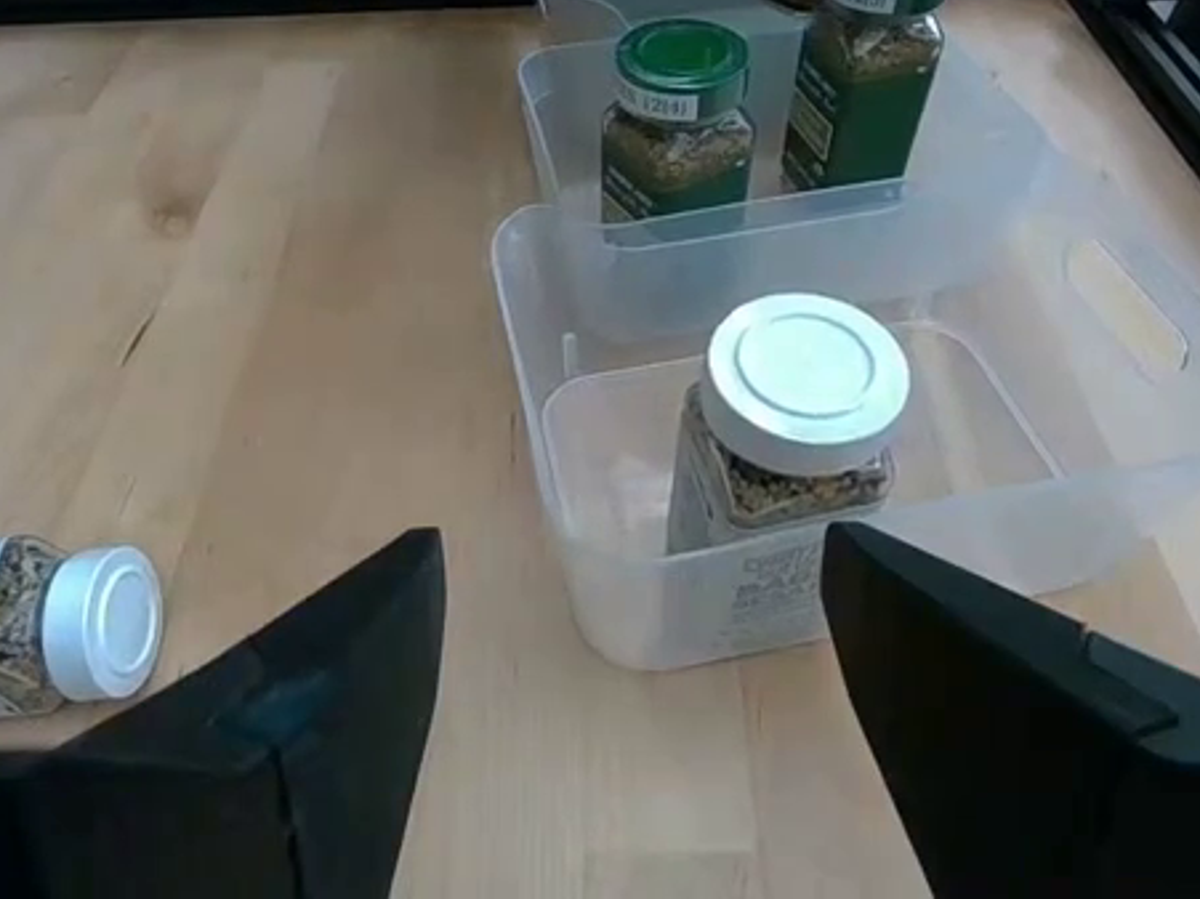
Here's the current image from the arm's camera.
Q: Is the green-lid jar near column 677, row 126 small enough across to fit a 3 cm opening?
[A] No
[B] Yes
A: A
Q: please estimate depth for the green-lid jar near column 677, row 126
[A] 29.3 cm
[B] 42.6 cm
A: A
